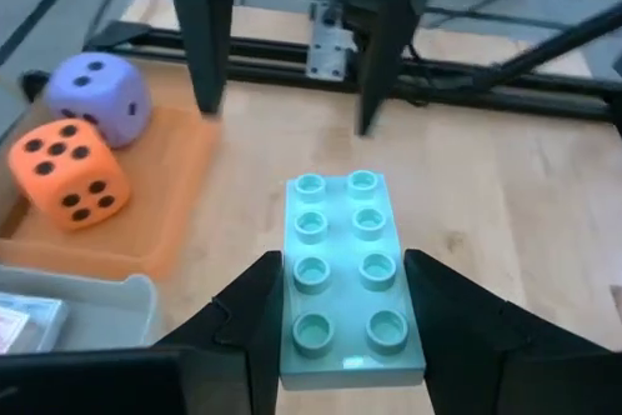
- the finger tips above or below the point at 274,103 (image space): below
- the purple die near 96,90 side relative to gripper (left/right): left
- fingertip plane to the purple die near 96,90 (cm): 34.2
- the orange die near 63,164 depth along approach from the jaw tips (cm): 25.7
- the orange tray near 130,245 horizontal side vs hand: left
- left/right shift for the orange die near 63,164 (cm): left by 23.4
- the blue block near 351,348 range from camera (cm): 8.9
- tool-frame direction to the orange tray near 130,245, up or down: down
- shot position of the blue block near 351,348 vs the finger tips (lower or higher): lower
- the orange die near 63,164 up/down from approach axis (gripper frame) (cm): down by 4.4
